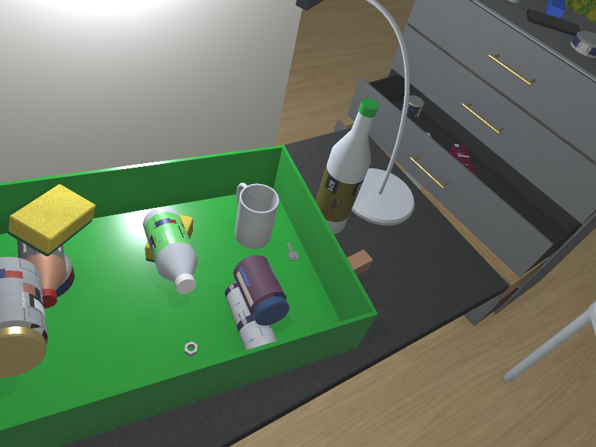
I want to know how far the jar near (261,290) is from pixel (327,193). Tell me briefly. The distance from the jar near (261,290) to pixel (327,193) is 26.7cm.
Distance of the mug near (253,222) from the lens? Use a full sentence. From the viewpoint of this photo, the mug near (253,222) is 86.3cm away.
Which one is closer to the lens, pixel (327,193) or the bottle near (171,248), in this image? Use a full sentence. Between pixel (327,193) and the bottle near (171,248), the one more in the foreground is the bottle near (171,248).
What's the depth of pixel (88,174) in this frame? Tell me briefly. Pixel (88,174) lies at roughly 81.5cm from the camera.
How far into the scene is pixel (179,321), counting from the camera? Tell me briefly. From the lens, pixel (179,321) is about 79.8cm away.
